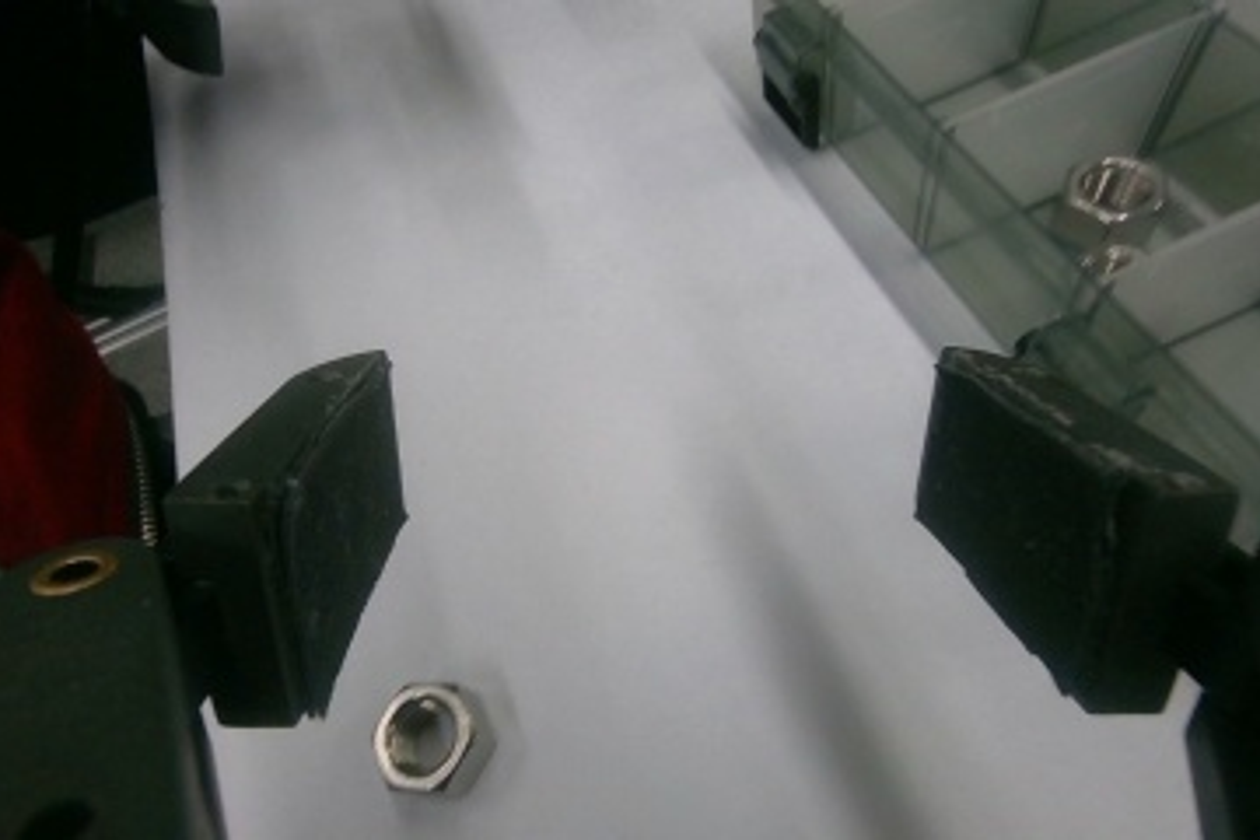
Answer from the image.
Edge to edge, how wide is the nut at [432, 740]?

Around 2.3 centimeters, I'd say.

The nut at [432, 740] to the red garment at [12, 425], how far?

Roughly 16.8 centimeters.

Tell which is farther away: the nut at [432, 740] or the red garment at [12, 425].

The red garment sits farther back.

